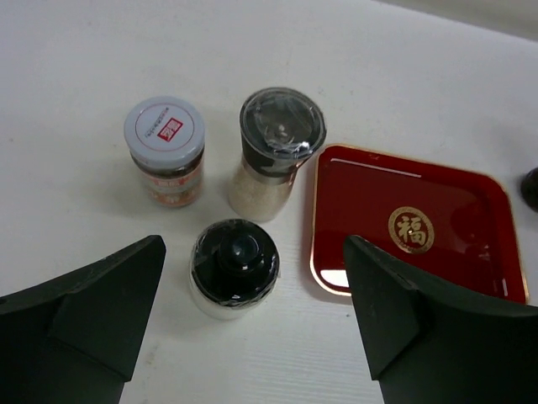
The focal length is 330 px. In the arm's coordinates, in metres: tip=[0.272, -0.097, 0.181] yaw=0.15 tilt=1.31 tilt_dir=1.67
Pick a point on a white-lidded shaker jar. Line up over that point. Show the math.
White-lidded shaker jar: pixel (164, 151)
Going straight down, the gripper lands at: (241, 263)
Offset right in the picture ≈ -0.055 m
Offset up in the picture ≈ 0.093 m
Picture right, in the arm's axes = (cos(yaw), sin(yaw)) = (cos(0.15), sin(0.15)) = (0.989, 0.149)
Picture up, in the arm's axes = (-sin(yaw), cos(yaw)) = (-0.149, 0.989)
Move = offset right × picture right + offset up × picture up = -0.055 × (0.989, 0.149) + 0.093 × (-0.149, 0.989) = (-0.068, 0.084) m
New position = tip + move = (0.272, -0.097) + (-0.068, 0.084) = (0.204, -0.013) m
Distance to move = √((-0.068)² + 0.084²) = 0.108 m
Already lined up (within 0.02 m)? 0.108 ≥ 0.02, so no
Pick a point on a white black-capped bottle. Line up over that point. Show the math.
White black-capped bottle: pixel (234, 268)
Going straight down, the gripper lands at: (241, 263)
Offset right in the picture ≈ -0.003 m
Offset up in the picture ≈ -0.002 m
Picture right, in the arm's axes = (cos(yaw), sin(yaw)) = (cos(0.15), sin(0.15)) = (0.989, 0.149)
Picture up, in the arm's axes = (-sin(yaw), cos(yaw)) = (-0.149, 0.989)
Move = offset right × picture right + offset up × picture up = -0.003 × (0.989, 0.149) + (-0.002) × (-0.149, 0.989) = (-0.003, -0.002) m
New position = tip + move = (0.272, -0.097) + (-0.003, -0.002) = (0.269, -0.099) m
Distance to move = √((-0.003)² + (-0.002)²) = 0.004 m
Already lined up (within 0.02 m)? 0.004 < 0.02, so yes
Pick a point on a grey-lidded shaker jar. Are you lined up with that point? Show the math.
Grey-lidded shaker jar: pixel (277, 151)
Going straight down, the gripper lands at: (241, 263)
Offset right in the picture ≈ 0.024 m
Offset up in the picture ≈ 0.079 m
Picture right, in the arm's axes = (cos(yaw), sin(yaw)) = (cos(0.15), sin(0.15)) = (0.989, 0.149)
Picture up, in the arm's axes = (-sin(yaw), cos(yaw)) = (-0.149, 0.989)
Move = offset right × picture right + offset up × picture up = 0.024 × (0.989, 0.149) + 0.079 × (-0.149, 0.989) = (0.012, 0.082) m
New position = tip + move = (0.272, -0.097) + (0.012, 0.082) = (0.284, -0.015) m
Distance to move = √(0.012² + 0.082²) = 0.083 m
Lined up (within 0.02 m)? 0.083 ≥ 0.02, so no
